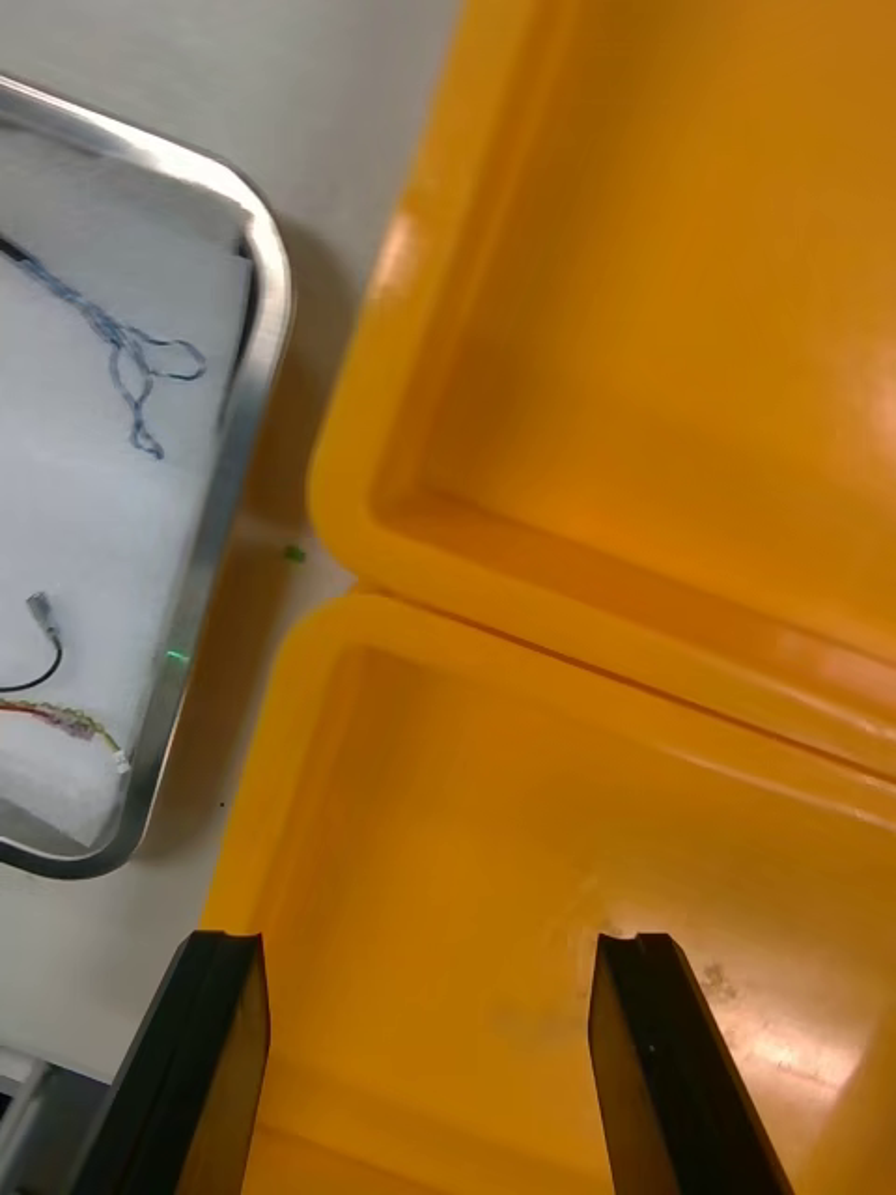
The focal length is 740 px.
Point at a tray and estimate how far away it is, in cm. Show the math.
Location: (251, 376)
Endpoints: (146, 131), (146, 829)
Size in the image = 829 - 131 = 698 px
Physical size ≈ 22.9 cm
Depth = focal length * physical size / size in the image = 740 * 22.9 / 698 = 24.3 cm
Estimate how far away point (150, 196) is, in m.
0.233
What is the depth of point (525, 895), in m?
0.294
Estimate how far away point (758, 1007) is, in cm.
29.8
